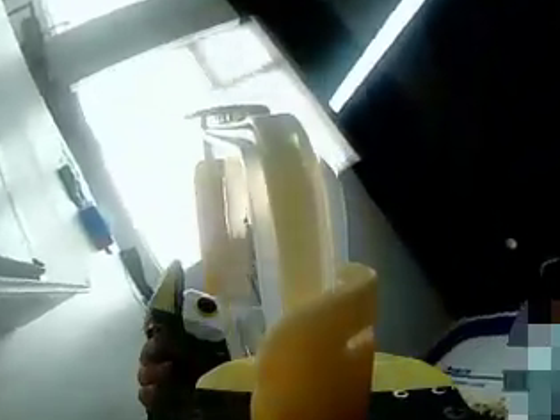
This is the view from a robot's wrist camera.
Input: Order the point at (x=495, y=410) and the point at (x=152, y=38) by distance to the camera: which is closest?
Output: The point at (x=495, y=410).
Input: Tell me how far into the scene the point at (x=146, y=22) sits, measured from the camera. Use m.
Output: Roughly 3.07 m.
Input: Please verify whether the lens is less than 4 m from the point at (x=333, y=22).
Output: Yep.
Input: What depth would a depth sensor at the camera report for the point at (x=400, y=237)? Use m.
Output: Roughly 2.96 m.
